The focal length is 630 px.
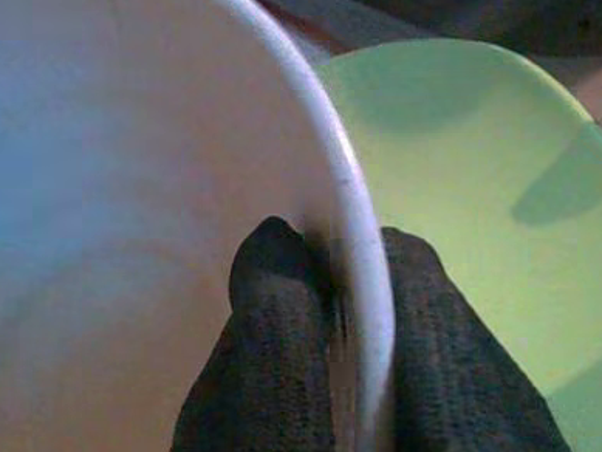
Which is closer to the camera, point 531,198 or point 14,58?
point 14,58

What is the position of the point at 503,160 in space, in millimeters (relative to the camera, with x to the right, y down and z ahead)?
(58, -19, 183)

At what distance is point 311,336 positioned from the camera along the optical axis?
0.067 m

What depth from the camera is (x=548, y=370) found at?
14.2 cm

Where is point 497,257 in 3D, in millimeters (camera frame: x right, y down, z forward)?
(51, 8, 166)

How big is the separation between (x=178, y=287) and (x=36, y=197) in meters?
0.041

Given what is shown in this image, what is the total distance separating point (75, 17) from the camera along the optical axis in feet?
0.381

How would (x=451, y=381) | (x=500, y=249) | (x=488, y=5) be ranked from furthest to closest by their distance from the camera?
(x=488, y=5)
(x=500, y=249)
(x=451, y=381)

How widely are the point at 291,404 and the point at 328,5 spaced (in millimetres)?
295

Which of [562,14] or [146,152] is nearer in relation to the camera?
[146,152]

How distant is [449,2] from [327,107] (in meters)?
0.477

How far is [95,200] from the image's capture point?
0.147 m

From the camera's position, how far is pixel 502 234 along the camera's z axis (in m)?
0.170

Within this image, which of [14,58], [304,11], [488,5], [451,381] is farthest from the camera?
[488,5]

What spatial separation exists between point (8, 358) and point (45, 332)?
0.012 meters

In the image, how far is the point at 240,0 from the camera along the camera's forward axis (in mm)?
87

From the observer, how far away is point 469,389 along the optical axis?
6.2cm

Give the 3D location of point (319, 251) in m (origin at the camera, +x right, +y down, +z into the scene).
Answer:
(0.002, 0.004, 0.085)

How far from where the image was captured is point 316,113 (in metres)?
0.078

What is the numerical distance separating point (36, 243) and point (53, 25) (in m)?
0.057

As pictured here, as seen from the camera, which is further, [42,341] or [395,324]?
[42,341]

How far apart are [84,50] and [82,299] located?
61mm

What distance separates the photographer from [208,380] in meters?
0.068
